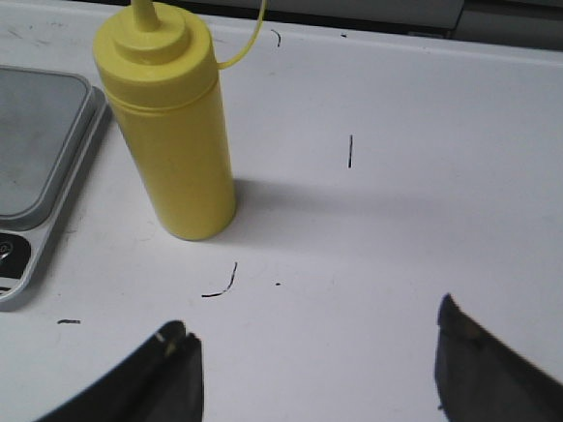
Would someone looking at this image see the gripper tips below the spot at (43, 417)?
no
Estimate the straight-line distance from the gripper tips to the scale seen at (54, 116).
~353 millimetres
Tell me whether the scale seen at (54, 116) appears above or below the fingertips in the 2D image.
above
